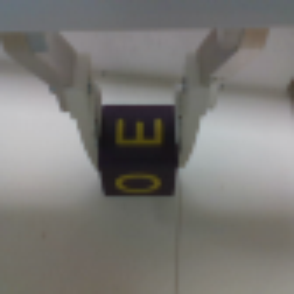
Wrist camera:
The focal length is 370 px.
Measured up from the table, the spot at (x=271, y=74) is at 0.7 in.
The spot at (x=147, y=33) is 1.7 in above the table.
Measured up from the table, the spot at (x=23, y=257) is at 0.0 in.
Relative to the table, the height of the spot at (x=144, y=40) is 1.5 in.
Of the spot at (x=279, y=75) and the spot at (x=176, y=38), the spot at (x=279, y=75) is lower.
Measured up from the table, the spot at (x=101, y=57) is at 0.7 in.
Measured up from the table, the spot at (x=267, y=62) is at 1.1 in.
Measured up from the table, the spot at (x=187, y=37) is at 1.7 in.
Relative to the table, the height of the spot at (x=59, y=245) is 0.0 in.
